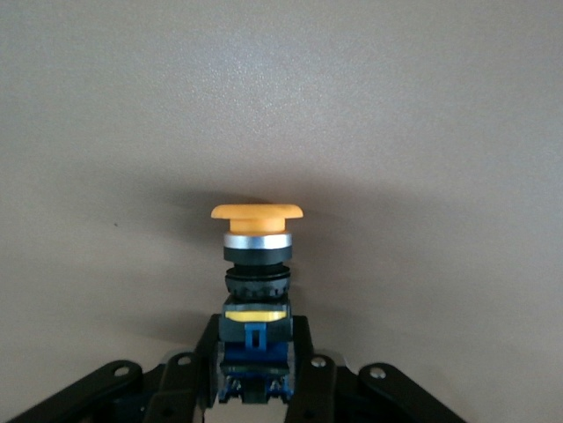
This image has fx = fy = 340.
The image puts the spot at pixel (515,364) at a depth of 177 millimetres.
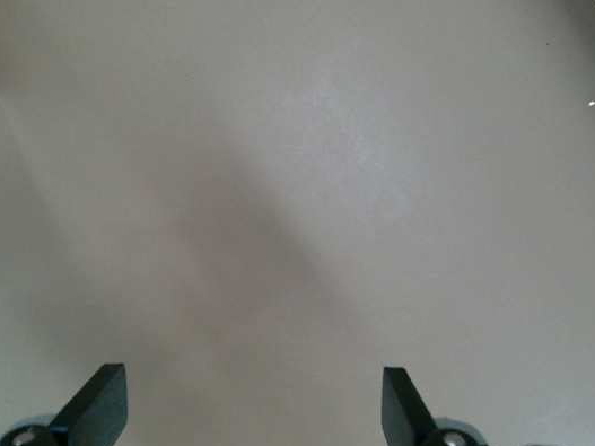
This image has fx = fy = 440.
The image puts the spot at pixel (98,280) at a depth of 513 millimetres.
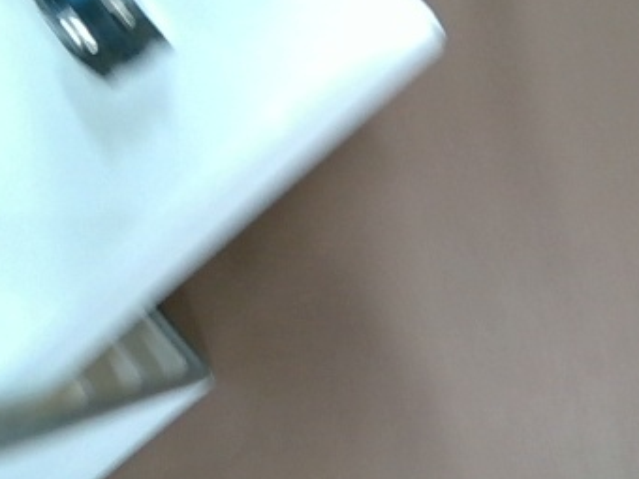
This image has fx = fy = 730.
The image puts the spot at pixel (326,177) at a depth of 505 millimetres.
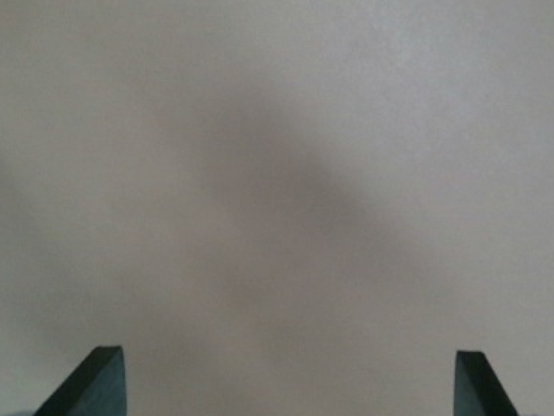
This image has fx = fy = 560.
The image puts the spot at pixel (324,154) at a depth of 493 millimetres.
